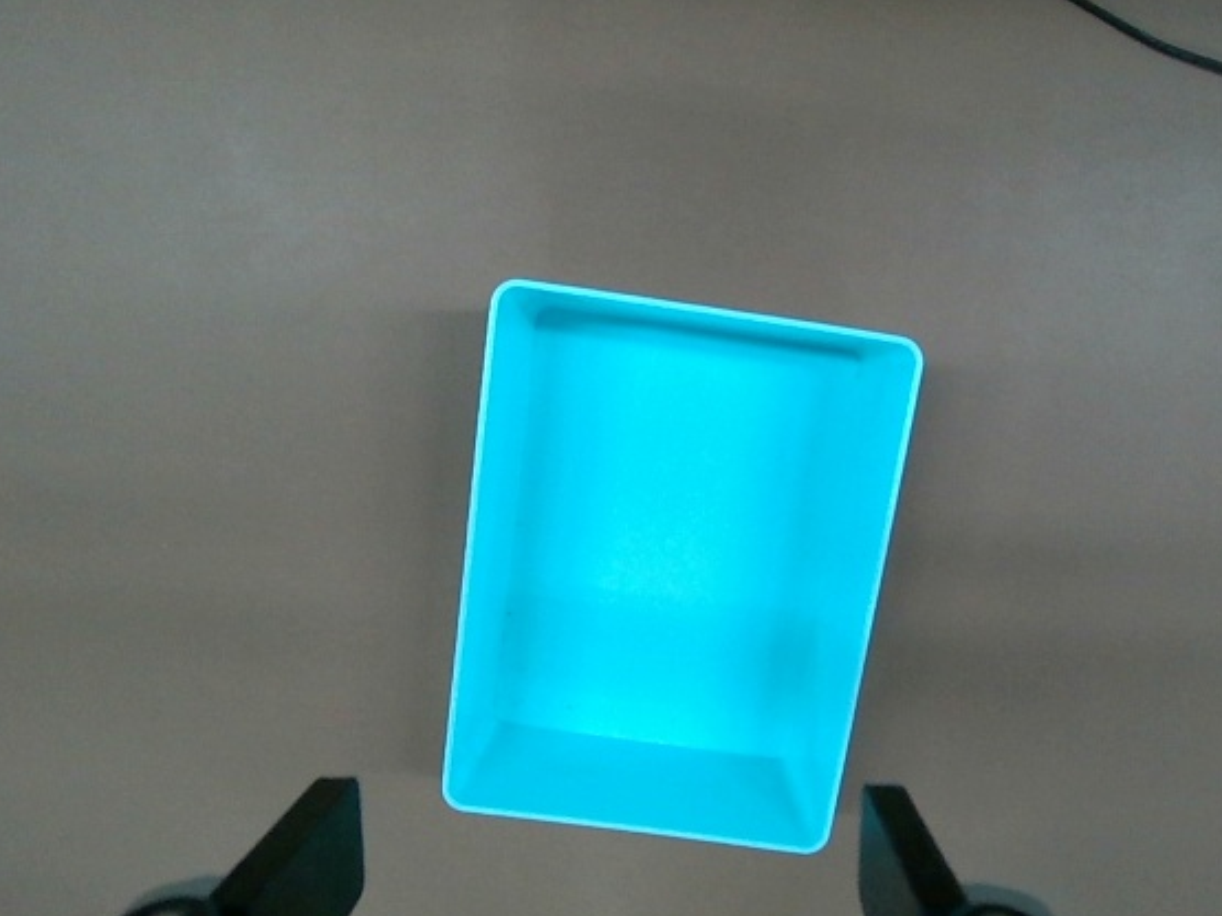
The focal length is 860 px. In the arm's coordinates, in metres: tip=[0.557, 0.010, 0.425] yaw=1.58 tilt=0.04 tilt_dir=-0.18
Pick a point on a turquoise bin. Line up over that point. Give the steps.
Turquoise bin: at (692, 465)
Going straight down, the gripper lands at: (657, 482)
Gap right in the image: about 0.023 m
Gap up in the image: about 0.012 m
Image right, in the arm's axes = (cos(yaw), sin(yaw)) = (cos(1.58), sin(1.58)) = (-0.009, 1.000)
Image up, in the arm's axes = (-sin(yaw), cos(yaw)) = (-1.000, -0.009)
Move = gap right * image right + gap up * image up = 0.023 * (-0.009, 1.000) + 0.012 * (-1.000, -0.009) = (-0.012, 0.023) m
Goal = tip + move = (0.557, 0.010) + (-0.012, 0.023) = (0.545, 0.033) m
Length of the move = sqrt((-0.012)^2 + 0.023^2) = 0.026 m
Lined up before the move (within 0.02 m)? 0.026 >= 0.02, so no
